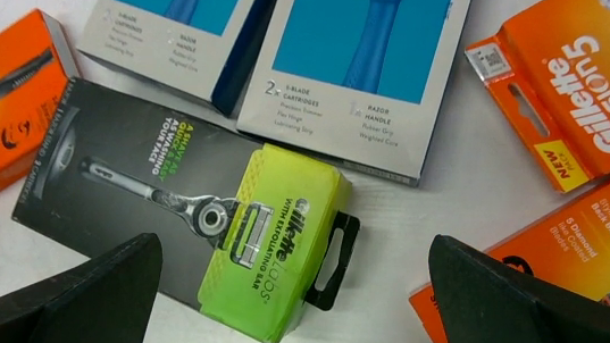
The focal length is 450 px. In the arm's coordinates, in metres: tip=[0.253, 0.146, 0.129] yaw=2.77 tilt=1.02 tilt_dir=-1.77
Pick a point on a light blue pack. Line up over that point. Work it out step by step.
Light blue pack: pixel (351, 74)
Where the gripper would land: (337, 239)
Offset right in the image ≈ 0.010 m
Offset up in the image ≈ 0.094 m
Image right, in the arm's axes = (cos(yaw), sin(yaw)) = (cos(2.77), sin(2.77)) = (-0.932, 0.363)
Image up, in the arm's axes = (-sin(yaw), cos(yaw)) = (-0.363, -0.932)
Move = offset right * image right + offset up * image up = 0.010 * (-0.932, 0.363) + 0.094 * (-0.363, -0.932) = (-0.043, -0.084) m
Goal = tip + move = (0.253, 0.146) + (-0.043, -0.084) = (0.210, 0.062) m
Distance to move = sqrt((-0.043)^2 + (-0.084)^2) = 0.094 m
Lined up before moving (within 0.02 m)? 0.094 >= 0.02, so no
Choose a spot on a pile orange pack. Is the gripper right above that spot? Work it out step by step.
Pile orange pack: pixel (596, 248)
Where the gripper would land: (337, 239)
Offset right in the image ≈ 0.132 m
Offset up in the image ≈ -0.005 m
Image right, in the arm's axes = (cos(yaw), sin(yaw)) = (cos(2.77), sin(2.77)) = (-0.932, 0.363)
Image up, in the arm's axes = (-sin(yaw), cos(yaw)) = (-0.363, -0.932)
Move = offset right * image right + offset up * image up = 0.132 * (-0.932, 0.363) + (-0.005) * (-0.363, -0.932) = (-0.121, 0.053) m
Goal = tip + move = (0.253, 0.146) + (-0.121, 0.053) = (0.132, 0.199) m
Distance to move = sqrt((-0.121)^2 + 0.053^2) = 0.132 m
Lined up (within 0.02 m)? 0.132 >= 0.02, so no
